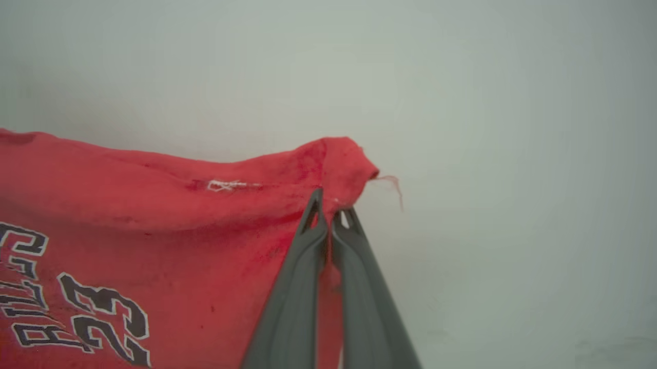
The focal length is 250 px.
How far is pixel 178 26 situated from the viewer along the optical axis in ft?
0.711

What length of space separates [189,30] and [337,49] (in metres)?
0.132

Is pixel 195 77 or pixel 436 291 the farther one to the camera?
pixel 436 291

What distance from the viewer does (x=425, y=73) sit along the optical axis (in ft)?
0.664

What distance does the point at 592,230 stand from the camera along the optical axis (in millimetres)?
226

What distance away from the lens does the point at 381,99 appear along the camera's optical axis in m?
0.214

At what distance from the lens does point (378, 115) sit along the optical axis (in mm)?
219

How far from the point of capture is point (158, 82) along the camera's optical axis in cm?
23.7

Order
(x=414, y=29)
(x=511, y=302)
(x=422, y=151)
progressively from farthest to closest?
(x=511, y=302), (x=422, y=151), (x=414, y=29)

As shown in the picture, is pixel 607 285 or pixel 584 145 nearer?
pixel 584 145

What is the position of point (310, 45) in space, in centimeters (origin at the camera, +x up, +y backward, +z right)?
(11.3, -20.8, -1.4)

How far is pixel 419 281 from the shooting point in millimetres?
276

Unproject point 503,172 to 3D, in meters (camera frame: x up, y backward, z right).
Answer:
(0.009, -0.220, 0.156)

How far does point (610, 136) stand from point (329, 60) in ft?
0.789

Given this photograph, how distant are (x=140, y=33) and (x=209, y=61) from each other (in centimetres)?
7.1

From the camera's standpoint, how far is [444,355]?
31.1 cm

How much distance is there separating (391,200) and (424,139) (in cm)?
6.4
